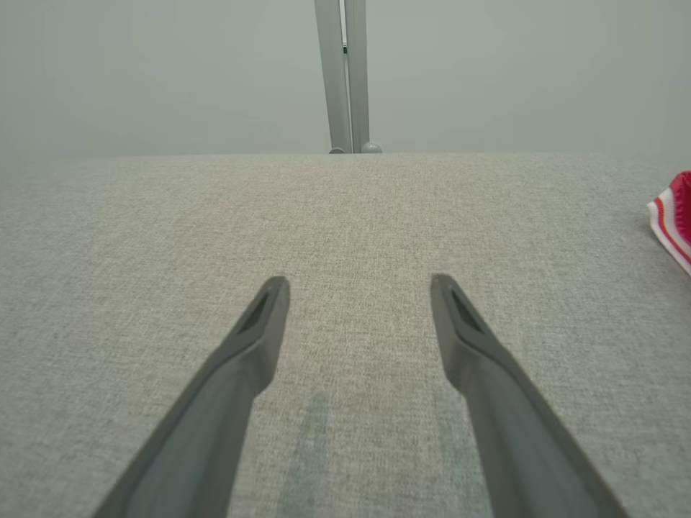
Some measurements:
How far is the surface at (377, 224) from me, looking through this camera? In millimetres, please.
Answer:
222 millimetres
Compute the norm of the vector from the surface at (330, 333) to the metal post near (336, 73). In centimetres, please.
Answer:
54.0 centimetres
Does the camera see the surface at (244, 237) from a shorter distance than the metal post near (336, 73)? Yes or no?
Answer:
yes
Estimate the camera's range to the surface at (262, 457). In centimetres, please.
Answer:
12.3 centimetres
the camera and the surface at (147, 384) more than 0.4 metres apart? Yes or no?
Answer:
no
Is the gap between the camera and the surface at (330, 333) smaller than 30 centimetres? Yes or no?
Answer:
yes
